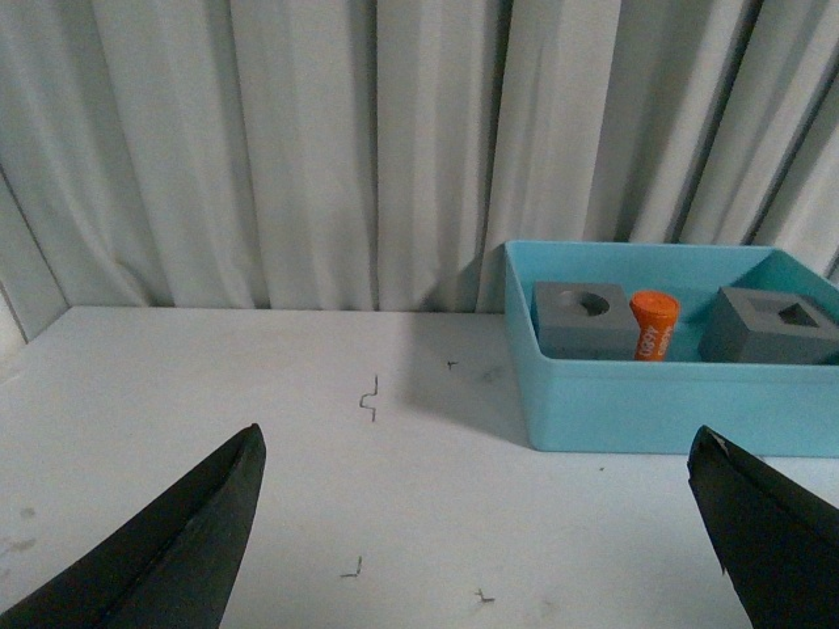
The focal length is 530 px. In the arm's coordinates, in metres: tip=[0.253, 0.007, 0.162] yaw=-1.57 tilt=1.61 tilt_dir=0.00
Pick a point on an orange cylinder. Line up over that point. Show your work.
Orange cylinder: pixel (657, 308)
Where the gripper would land: below the picture
Offset right in the picture ~ 0.225 m
Offset up in the picture ~ 0.363 m
Picture right, in the arm's axes = (cos(yaw), sin(yaw)) = (cos(-1.57), sin(-1.57)) = (0.001, -1.000)
Picture up, in the arm's axes = (-sin(yaw), cos(yaw)) = (1.000, 0.001)
Move = offset right * picture right + offset up * picture up = 0.225 * (0.001, -1.000) + 0.363 * (1.000, 0.001) = (0.363, -0.225) m
Target = tip + move = (0.253, 0.007) + (0.363, -0.225) = (0.616, -0.218) m
Length of the move = sqrt(0.363**2 + (-0.225)**2) = 0.427 m
Lined up before the move (within 0.02 m)? 0.427 >= 0.02, so no
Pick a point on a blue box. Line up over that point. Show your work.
Blue box: pixel (584, 405)
Where the gripper would land: below the picture
Offset right in the picture ~ 0.134 m
Offset up in the picture ~ 0.264 m
Picture right, in the arm's axes = (cos(yaw), sin(yaw)) = (cos(-1.57), sin(-1.57)) = (0.001, -1.000)
Picture up, in the arm's axes = (-sin(yaw), cos(yaw)) = (1.000, 0.001)
Move = offset right * picture right + offset up * picture up = 0.134 * (0.001, -1.000) + 0.264 * (1.000, 0.001) = (0.264, -0.134) m
Target = tip + move = (0.253, 0.007) + (0.264, -0.134) = (0.517, -0.127) m
Length of the move = sqrt(0.264**2 + (-0.134)**2) = 0.296 m
Lined up before the move (within 0.02 m)? 0.296 >= 0.02, so no
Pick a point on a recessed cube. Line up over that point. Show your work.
Recessed cube: pixel (581, 320)
Where the gripper would land: below the picture
Offset right in the picture ~ 0.151 m
Offset up in the picture ~ 0.353 m
Picture right, in the arm's axes = (cos(yaw), sin(yaw)) = (cos(-1.57), sin(-1.57)) = (0.001, -1.000)
Picture up, in the arm's axes = (-sin(yaw), cos(yaw)) = (1.000, 0.001)
Move = offset right * picture right + offset up * picture up = 0.151 * (0.001, -1.000) + 0.353 * (1.000, 0.001) = (0.353, -0.151) m
Target = tip + move = (0.253, 0.007) + (0.353, -0.151) = (0.606, -0.144) m
Length of the move = sqrt(0.353**2 + (-0.151)**2) = 0.384 m
Lined up before the move (within 0.02 m)? 0.384 >= 0.02, so no
